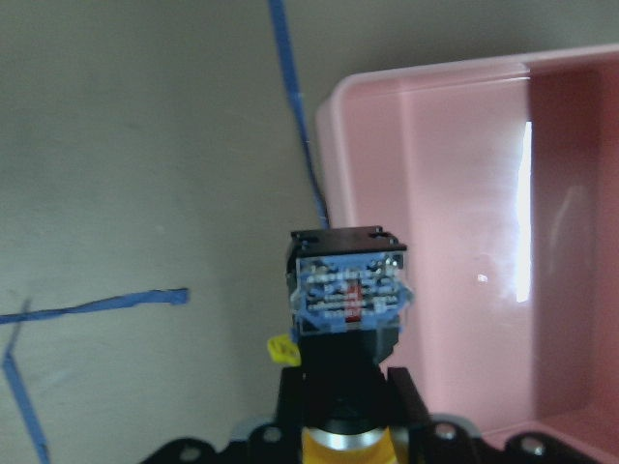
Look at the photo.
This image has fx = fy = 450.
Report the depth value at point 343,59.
~31 cm
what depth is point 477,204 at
~35 cm
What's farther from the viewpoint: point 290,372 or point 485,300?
Point 485,300
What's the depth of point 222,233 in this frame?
~32 cm
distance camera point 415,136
~33 cm
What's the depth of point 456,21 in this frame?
~31 cm
